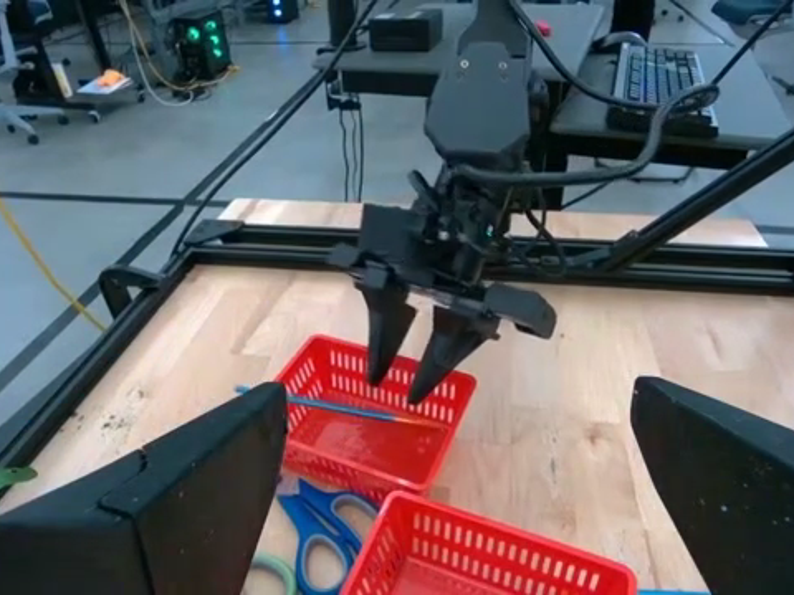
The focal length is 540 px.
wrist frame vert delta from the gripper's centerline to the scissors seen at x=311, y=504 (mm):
down 224
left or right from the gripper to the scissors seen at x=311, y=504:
left
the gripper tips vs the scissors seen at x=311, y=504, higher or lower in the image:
higher
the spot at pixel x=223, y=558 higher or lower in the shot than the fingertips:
lower
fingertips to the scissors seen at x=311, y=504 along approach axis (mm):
228
